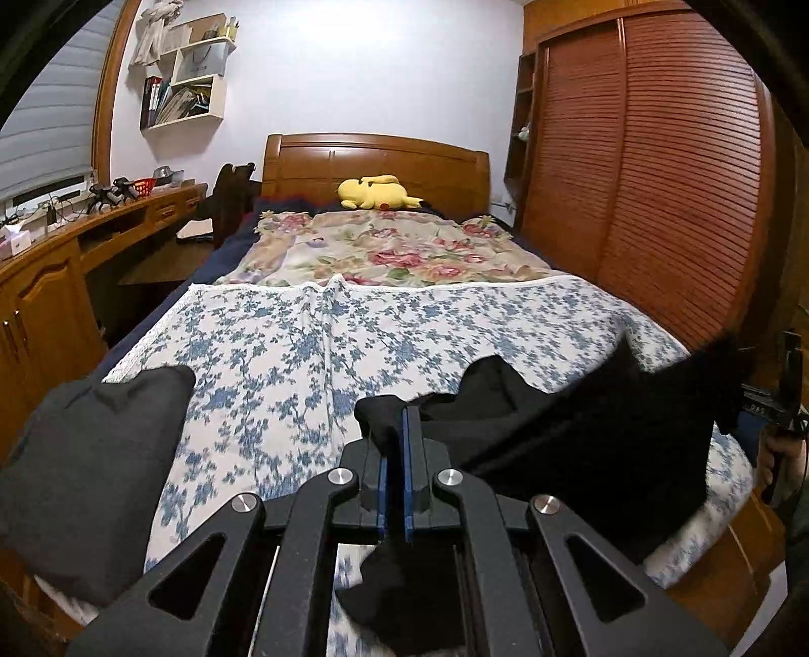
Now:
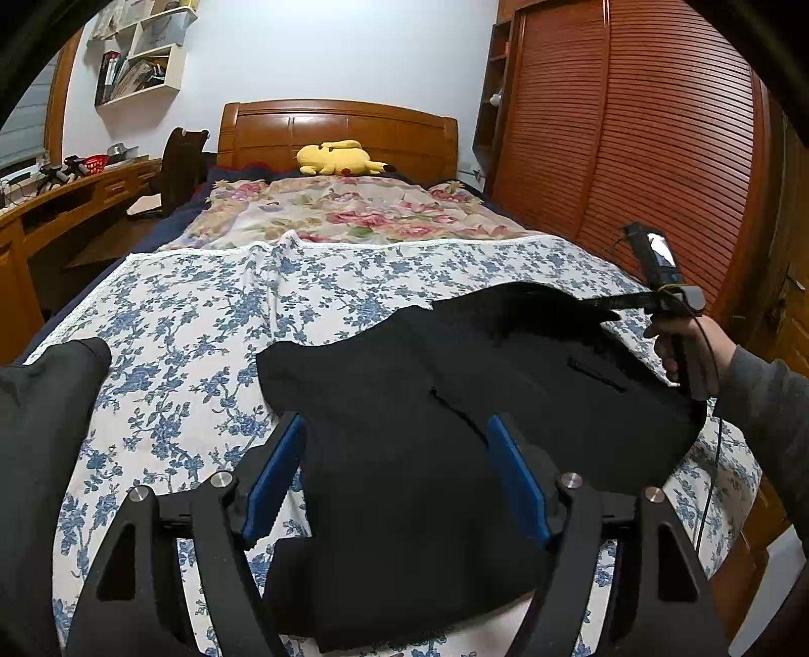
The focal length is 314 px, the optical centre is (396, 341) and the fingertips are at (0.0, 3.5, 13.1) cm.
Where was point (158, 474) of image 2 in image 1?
[245, 469]
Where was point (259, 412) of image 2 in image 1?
[322, 428]
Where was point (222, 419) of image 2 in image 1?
[295, 432]
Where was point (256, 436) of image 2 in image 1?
[320, 445]
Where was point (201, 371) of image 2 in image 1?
[275, 396]
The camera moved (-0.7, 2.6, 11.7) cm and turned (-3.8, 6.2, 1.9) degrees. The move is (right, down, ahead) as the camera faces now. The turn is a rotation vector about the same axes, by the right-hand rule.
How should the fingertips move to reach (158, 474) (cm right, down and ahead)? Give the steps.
In image 1: (245, 469)
Lens distortion: too large to triangulate
Estimated depth: about 18.3 cm
Right of the camera: about -19.6 cm
Down from the camera: about 10.9 cm
From the fingertips = (right, down, depth) - fingertips = (-19.6, 10.9, 18.3) - (0.0, 3.5, 13.1) = (-19.6, 7.4, 5.2) cm
If I closed now, would that point be between the fingertips? no
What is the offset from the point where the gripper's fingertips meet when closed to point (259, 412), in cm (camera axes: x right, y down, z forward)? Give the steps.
In image 1: (322, 428)
Lens distortion: too large to triangulate
Estimated depth: about 26.3 cm
Right of the camera: about -12.6 cm
Down from the camera: about 6.4 cm
From the fingertips = (right, down, depth) - fingertips = (-12.6, 6.4, 26.3) - (0.0, 3.5, 13.1) = (-12.6, 2.9, 13.2) cm
If I closed now, would that point be between the fingertips? no
